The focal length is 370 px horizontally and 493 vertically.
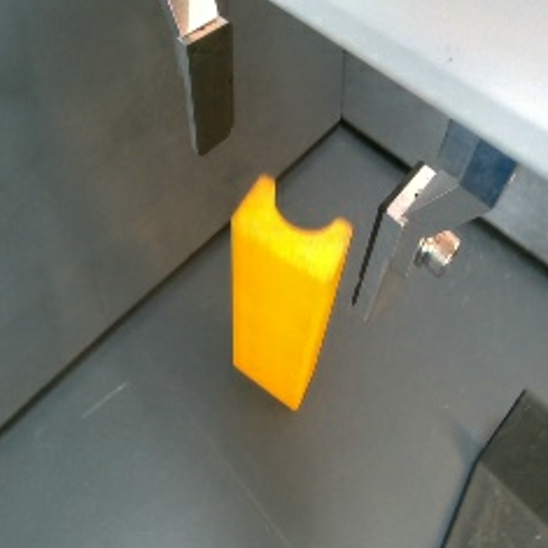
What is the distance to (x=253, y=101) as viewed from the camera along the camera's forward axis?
296mm

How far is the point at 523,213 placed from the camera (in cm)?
29.8

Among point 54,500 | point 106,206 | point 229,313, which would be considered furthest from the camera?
point 229,313

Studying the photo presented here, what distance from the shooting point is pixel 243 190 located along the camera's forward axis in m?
0.293

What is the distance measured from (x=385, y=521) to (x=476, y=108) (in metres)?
0.187

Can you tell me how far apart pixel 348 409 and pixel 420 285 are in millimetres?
102

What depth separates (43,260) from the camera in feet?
0.684

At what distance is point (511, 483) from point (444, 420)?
4.1cm

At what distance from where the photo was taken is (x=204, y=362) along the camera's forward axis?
0.777ft

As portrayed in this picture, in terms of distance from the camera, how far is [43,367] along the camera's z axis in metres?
0.210

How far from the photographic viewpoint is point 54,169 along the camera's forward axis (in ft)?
0.694

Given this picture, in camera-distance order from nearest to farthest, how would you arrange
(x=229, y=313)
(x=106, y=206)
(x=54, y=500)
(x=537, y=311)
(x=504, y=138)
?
(x=504, y=138) → (x=54, y=500) → (x=106, y=206) → (x=229, y=313) → (x=537, y=311)

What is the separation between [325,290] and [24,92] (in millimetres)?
190

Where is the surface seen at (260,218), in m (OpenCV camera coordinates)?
(-0.006, -0.019, 0.162)

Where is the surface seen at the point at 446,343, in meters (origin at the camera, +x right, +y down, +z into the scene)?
(0.121, 0.037, 0.260)

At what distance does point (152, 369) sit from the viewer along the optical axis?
23.1cm

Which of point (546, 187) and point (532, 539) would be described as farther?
point (546, 187)

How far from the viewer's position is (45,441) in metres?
0.204

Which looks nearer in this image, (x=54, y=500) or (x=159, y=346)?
(x=54, y=500)

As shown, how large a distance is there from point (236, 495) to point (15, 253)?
162 mm

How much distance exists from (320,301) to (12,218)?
176 millimetres

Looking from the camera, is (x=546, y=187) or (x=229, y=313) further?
(x=546, y=187)

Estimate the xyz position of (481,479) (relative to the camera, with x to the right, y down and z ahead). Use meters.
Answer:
(0.119, 0.088, 0.211)
